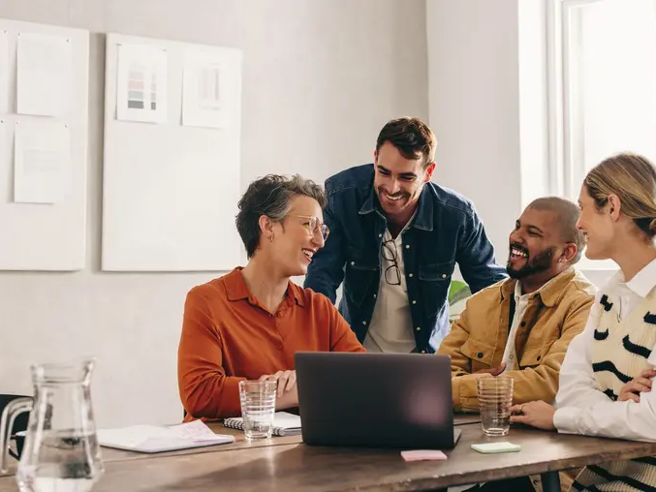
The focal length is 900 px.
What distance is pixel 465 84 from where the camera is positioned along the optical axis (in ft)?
14.3

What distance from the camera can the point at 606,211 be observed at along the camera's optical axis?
205 cm

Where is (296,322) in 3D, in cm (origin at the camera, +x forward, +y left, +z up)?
(244, 8, -21)

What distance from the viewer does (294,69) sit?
4131 mm

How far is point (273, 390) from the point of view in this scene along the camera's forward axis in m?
1.85

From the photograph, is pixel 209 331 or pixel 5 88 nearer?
pixel 209 331

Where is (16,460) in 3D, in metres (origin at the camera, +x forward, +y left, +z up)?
(1.65, 0.57, -0.39)

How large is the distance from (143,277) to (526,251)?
1.79 m

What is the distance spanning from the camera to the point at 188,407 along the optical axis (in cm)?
218

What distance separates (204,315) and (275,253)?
0.28 meters

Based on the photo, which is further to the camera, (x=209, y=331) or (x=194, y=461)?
(x=209, y=331)

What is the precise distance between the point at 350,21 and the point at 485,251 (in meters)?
1.65

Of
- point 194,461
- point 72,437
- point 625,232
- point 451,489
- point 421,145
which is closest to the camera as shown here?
point 72,437

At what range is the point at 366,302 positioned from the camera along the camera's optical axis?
3.00 meters

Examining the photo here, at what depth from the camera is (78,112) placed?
3.55m

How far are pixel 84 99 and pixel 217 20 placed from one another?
2.36 ft

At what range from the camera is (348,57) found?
4.29 m

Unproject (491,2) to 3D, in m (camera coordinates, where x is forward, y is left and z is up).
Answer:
(4.24, -0.78, 1.15)

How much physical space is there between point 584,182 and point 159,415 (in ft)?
7.35

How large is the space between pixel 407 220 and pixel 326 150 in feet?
4.13

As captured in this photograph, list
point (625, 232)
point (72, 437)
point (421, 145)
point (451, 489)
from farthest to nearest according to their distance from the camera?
point (451, 489) → point (421, 145) → point (625, 232) → point (72, 437)

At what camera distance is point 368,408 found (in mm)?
1709
